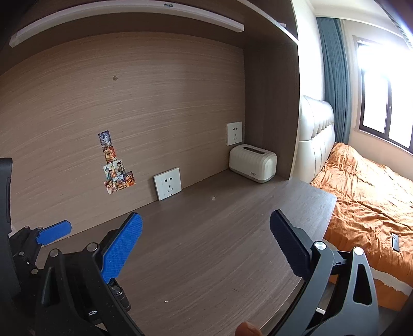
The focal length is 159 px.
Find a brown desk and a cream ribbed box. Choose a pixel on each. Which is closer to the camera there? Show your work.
Brown desk: at (219, 232), depth ≈ 35.3 cm
Cream ribbed box: at (253, 163), depth ≈ 52.6 cm
Depths: 35.3 < 52.6
Closer: brown desk
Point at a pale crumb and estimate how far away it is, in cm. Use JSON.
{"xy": [213, 198], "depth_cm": 47.6}
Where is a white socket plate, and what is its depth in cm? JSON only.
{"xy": [168, 187], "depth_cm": 47.4}
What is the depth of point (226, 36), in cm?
36.0
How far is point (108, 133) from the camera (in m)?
0.321
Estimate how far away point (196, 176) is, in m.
0.546
